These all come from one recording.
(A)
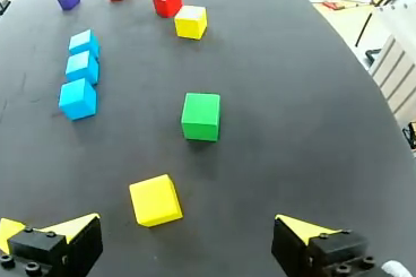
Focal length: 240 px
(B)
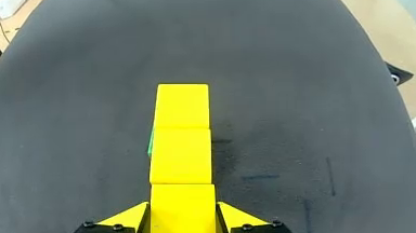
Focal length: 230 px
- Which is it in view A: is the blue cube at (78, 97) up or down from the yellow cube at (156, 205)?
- Up
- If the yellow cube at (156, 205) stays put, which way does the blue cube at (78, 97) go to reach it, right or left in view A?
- Right
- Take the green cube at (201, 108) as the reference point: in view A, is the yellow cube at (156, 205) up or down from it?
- Down
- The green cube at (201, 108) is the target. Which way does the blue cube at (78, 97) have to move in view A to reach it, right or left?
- Right
